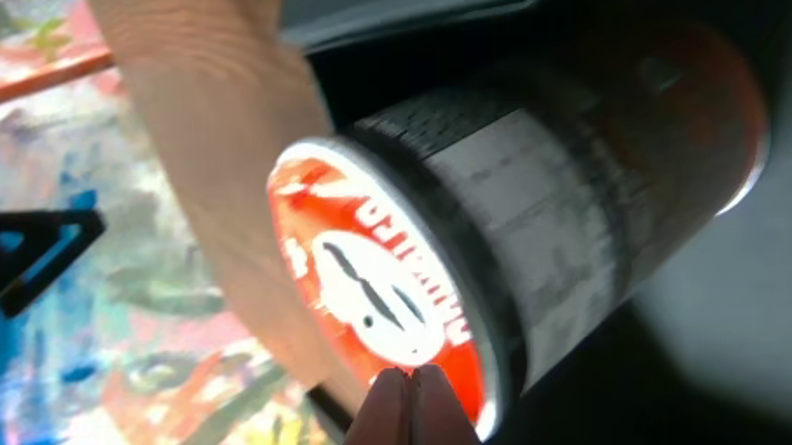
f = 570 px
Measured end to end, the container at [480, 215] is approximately 4.5 inches.
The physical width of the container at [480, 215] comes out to 2.3 inches.
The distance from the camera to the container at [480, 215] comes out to 3.8 inches.
